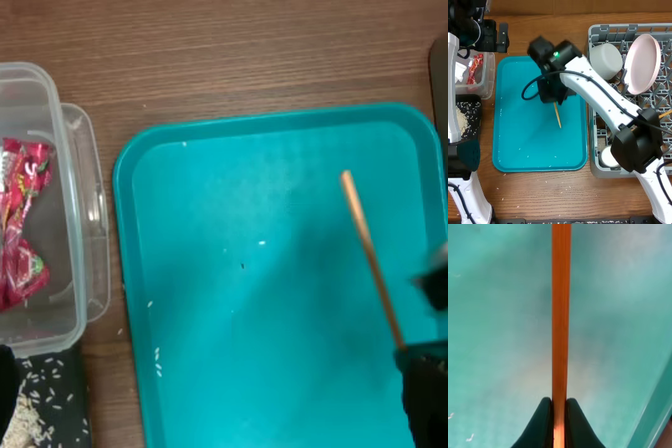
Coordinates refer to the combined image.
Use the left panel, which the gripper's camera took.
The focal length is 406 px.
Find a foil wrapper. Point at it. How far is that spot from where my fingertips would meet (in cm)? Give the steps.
Where the fingertips would meet: at (208, 368), depth: about 9.5 cm
Foil wrapper: at (18, 224), depth: about 30.5 cm
Ahead = object depth - fingertip depth = 30.5 - 9.5 = 21.0 cm
Right of the fingertips: about -14.7 cm
Down from the fingertips: about -3.4 cm
Distance = sqrt(ahead^2 + right^2 + down^2) = sqrt(21.0^2 + (-14.7)^2 + (-3.4)^2) = 25.9 cm
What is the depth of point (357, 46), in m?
0.385
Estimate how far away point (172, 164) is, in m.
0.360
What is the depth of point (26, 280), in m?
0.328
